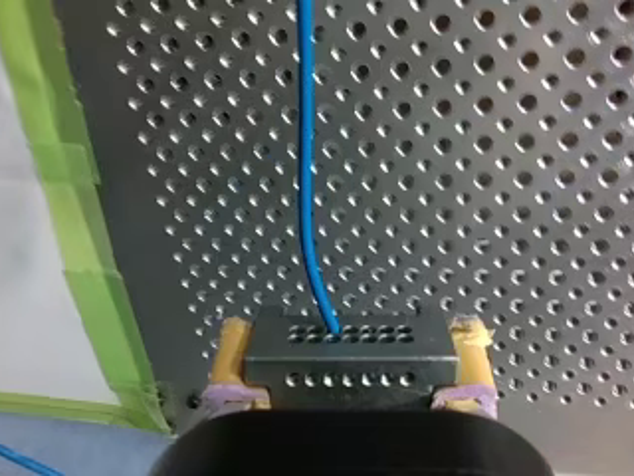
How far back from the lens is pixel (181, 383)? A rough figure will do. approx. 44 cm
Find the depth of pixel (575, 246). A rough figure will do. approx. 31 cm
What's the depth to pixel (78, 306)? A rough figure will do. approx. 43 cm
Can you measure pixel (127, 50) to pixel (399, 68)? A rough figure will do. approx. 14 cm
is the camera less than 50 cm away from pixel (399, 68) yes
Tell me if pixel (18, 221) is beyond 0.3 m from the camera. yes
